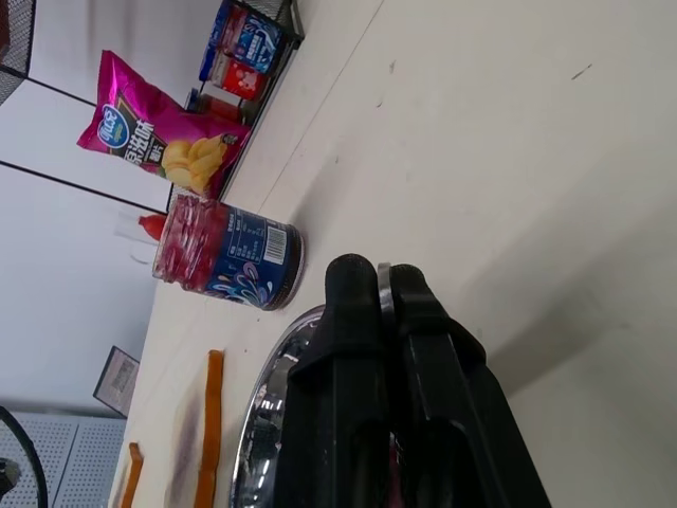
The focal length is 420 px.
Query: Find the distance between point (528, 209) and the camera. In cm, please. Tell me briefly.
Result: The range from the camera to point (528, 209) is 12.2 cm.
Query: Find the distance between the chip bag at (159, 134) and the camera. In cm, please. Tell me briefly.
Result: The range from the camera to the chip bag at (159, 134) is 51.7 cm.
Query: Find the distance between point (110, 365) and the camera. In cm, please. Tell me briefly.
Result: The range from the camera to point (110, 365) is 119.0 cm.
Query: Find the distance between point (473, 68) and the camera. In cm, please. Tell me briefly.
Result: The range from the camera to point (473, 68) is 16.7 cm.
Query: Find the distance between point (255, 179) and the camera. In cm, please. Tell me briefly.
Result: The range from the camera to point (255, 179) is 45.3 cm.
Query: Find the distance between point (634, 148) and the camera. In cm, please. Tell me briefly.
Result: The range from the camera to point (634, 148) is 10.0 cm.
